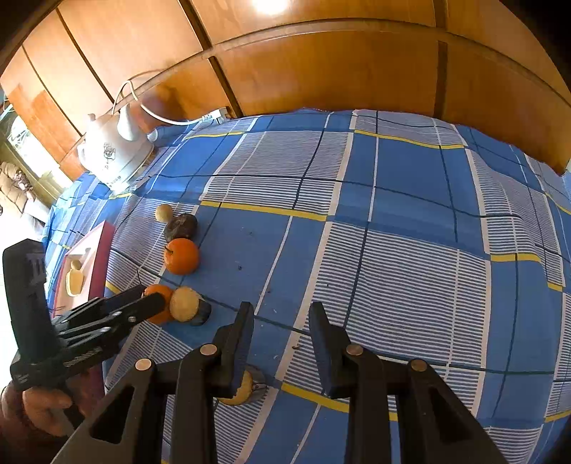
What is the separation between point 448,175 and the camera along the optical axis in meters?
0.192

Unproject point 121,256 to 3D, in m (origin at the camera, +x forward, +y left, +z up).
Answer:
(0.244, 0.218, -0.010)

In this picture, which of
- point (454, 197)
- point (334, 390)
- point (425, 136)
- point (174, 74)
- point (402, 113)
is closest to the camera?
point (334, 390)

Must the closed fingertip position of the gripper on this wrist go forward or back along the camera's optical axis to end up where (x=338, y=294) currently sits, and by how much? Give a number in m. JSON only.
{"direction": "forward", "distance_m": 0.043}

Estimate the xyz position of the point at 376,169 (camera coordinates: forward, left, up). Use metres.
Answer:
(0.221, -0.109, 0.091)

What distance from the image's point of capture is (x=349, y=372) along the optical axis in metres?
0.068

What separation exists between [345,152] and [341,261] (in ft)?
0.480

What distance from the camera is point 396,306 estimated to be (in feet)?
0.505

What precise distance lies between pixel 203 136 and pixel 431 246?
0.405m

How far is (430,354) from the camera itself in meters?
0.125

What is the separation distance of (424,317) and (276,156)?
0.832 feet

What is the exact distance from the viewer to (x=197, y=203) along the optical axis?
27.1 cm

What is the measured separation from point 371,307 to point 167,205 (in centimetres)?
26.8

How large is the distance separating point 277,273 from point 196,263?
0.085m

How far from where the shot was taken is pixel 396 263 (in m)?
0.170

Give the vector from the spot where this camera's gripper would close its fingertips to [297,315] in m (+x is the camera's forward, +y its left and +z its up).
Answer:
(0.044, -0.012, -0.018)

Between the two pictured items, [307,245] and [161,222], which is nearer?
[307,245]

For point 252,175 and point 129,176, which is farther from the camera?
point 129,176

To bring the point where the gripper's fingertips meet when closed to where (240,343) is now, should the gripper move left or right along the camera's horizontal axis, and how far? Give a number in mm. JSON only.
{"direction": "left", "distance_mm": 17}

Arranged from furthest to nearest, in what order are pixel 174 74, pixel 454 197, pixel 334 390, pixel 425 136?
pixel 174 74 → pixel 425 136 → pixel 454 197 → pixel 334 390

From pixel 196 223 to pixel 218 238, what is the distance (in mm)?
34

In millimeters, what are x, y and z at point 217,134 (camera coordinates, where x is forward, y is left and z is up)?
(352, 115, 210)

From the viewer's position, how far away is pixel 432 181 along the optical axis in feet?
0.642

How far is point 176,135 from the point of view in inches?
17.03

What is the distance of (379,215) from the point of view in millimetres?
194

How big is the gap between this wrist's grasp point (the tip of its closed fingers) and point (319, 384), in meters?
0.071

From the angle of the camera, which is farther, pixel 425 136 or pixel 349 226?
pixel 425 136
